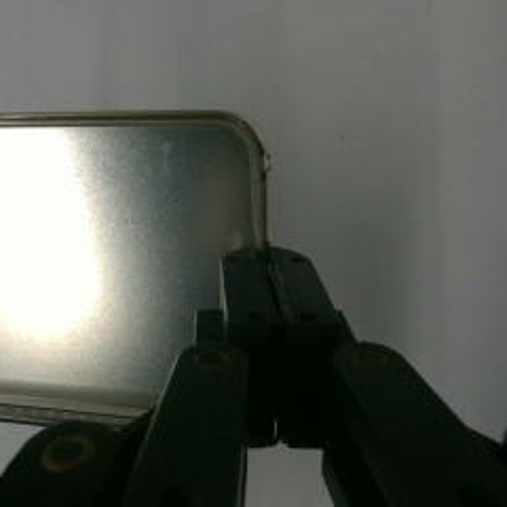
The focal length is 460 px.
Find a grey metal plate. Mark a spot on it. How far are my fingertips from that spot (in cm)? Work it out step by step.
Where the fingertips would meet: pixel (262, 284), depth ≈ 11.4 cm
Grey metal plate: pixel (58, 222), depth ≈ 10.5 cm
Ahead = object depth - fingertip depth = 10.5 - 11.4 = -0.9 cm
Right of the fingertips ≈ -4.8 cm
Down from the fingertips ≈ -1.5 cm
Total distance = √(ahead² + right² + down²) = √((-0.9)² + (-4.8)² + (-1.5)²) = 5.1 cm
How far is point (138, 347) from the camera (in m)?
0.108
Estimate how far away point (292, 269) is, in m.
0.093
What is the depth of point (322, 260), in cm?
18.0
